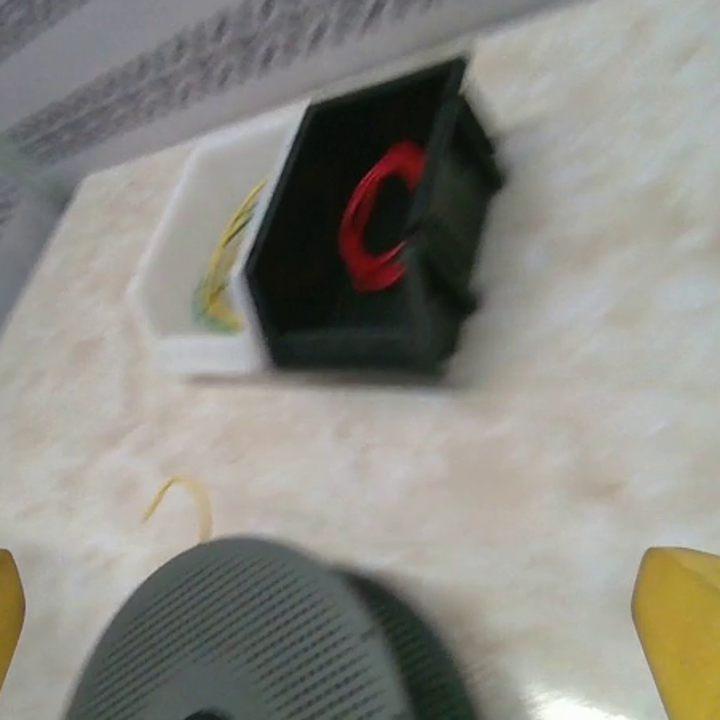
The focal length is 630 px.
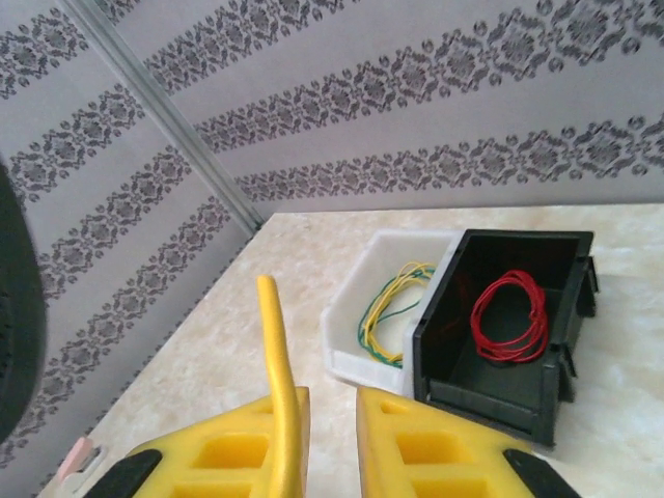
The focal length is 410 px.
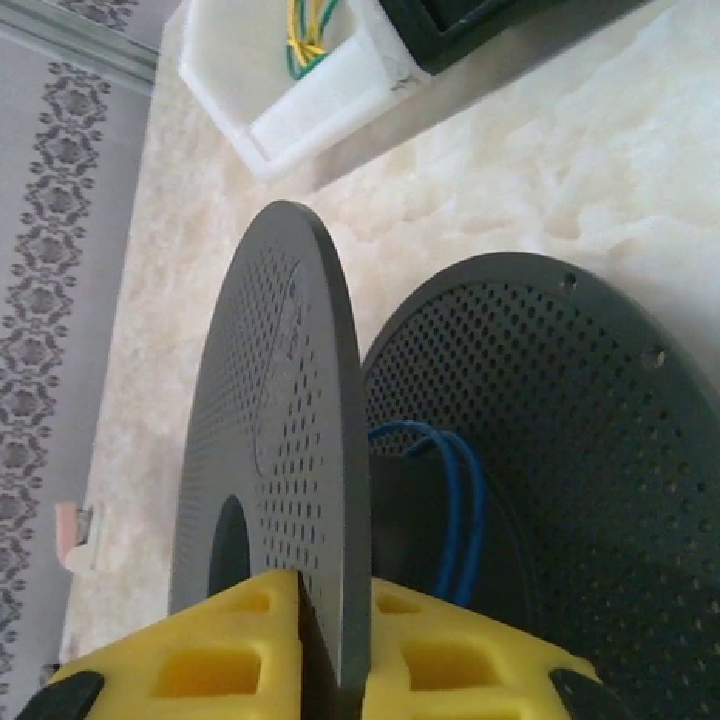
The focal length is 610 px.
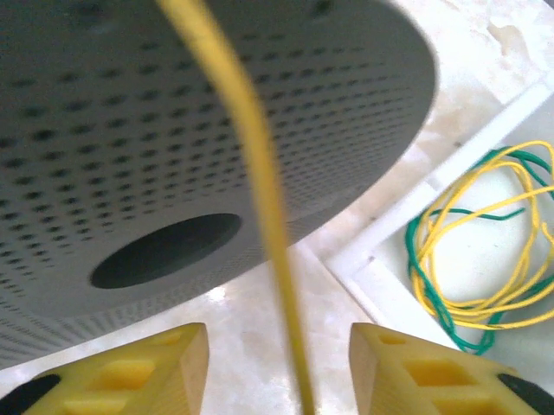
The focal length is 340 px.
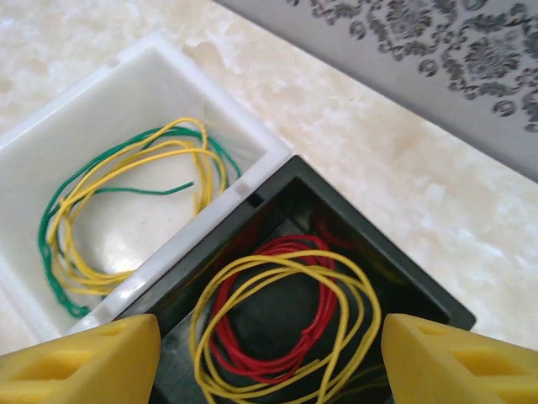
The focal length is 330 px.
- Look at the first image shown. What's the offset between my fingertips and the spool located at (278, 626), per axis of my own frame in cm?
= left: 1.9, down: 14.5 and forward: 11.3
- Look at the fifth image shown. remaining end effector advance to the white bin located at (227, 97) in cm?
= 14.1
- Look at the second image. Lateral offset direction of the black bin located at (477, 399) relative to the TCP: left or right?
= right
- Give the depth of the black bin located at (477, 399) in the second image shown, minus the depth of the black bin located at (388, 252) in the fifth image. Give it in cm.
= 17.4
